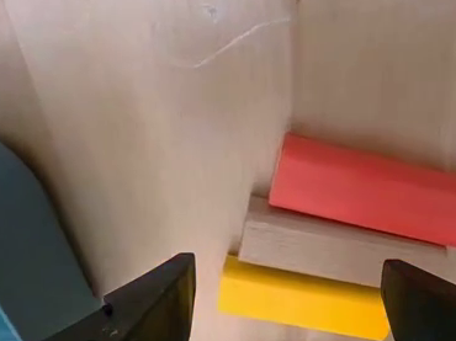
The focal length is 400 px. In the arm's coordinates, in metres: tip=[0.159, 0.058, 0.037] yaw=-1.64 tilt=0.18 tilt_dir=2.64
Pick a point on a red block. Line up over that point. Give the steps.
Red block: at (356, 187)
Where the gripper would land: (300, 209)
Error right in the picture ≈ 0.019 m
Error up in the picture ≈ 0.009 m
Picture right, in the arm's axes = (cos(yaw), sin(yaw)) = (cos(-1.64), sin(-1.64)) = (-0.069, -0.998)
Picture up, in the arm's axes = (-sin(yaw), cos(yaw)) = (0.998, -0.069)
Move = error right × picture right + error up × picture up = 0.019 × (-0.069, -0.998) + 0.009 × (0.998, -0.069) = (0.008, -0.020) m
New position = tip + move = (0.159, 0.058) + (0.008, -0.020) = (0.167, 0.038) m
Length of the move = √(0.008² + (-0.020)²) = 0.022 m
Lined up before the move (within 0.02 m)? 0.022 ≥ 0.02, so no
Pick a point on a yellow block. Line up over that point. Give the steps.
Yellow block: at (269, 294)
Where the gripper would land: (300, 209)
Error right in the picture ≈ -0.011 m
Error up in the picture ≈ -0.043 m
Picture right, in the arm's axes = (cos(yaw), sin(yaw)) = (cos(-1.64), sin(-1.64)) = (-0.069, -0.998)
Picture up, in the arm's axes = (-sin(yaw), cos(yaw)) = (0.998, -0.069)
Move = error right × picture right + error up × picture up = -0.011 × (-0.069, -0.998) + (-0.043) × (0.998, -0.069) = (-0.042, 0.014) m
New position = tip + move = (0.159, 0.058) + (-0.042, 0.014) = (0.117, 0.072) m
Length of the move = √((-0.042)² + 0.014²) = 0.044 m
Lined up before the move (within 0.02 m)? 0.044 ≥ 0.02, so no
